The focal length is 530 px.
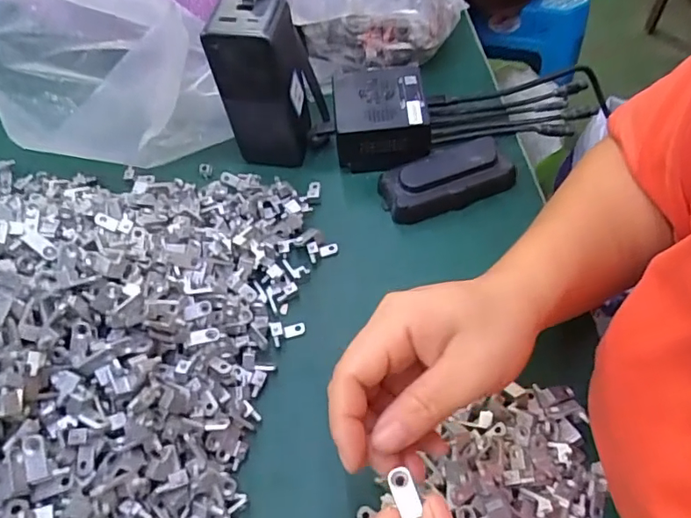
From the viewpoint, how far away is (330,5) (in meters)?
0.43

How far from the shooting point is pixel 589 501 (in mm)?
301

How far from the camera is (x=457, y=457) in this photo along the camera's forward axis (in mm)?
303

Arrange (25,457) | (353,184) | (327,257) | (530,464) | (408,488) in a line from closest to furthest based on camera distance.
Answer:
(408,488)
(25,457)
(530,464)
(327,257)
(353,184)

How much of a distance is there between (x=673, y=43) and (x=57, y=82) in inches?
61.07

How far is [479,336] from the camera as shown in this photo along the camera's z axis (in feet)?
0.77

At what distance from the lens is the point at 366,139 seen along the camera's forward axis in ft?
1.40

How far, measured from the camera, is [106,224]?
14.53 inches

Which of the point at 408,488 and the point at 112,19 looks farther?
the point at 112,19

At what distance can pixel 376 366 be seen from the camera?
236 mm

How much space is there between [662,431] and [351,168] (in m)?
0.31

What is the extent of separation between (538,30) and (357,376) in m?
0.87

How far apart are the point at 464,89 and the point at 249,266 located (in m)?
0.29

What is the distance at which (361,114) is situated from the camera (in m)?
0.43

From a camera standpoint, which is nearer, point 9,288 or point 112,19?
point 9,288

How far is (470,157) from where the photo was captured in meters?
0.42

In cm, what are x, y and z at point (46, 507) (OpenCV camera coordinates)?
(-14.7, 12.3, 26.5)

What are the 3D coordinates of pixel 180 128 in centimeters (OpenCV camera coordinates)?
(-14.1, -11.2, 45.9)

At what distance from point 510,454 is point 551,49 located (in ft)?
2.76

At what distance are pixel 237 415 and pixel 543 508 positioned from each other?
0.19 m

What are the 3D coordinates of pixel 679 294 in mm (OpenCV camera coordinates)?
(143, 15, 221)

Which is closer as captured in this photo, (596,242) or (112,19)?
(596,242)

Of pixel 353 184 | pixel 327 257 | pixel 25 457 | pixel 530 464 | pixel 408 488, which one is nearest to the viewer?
pixel 408 488
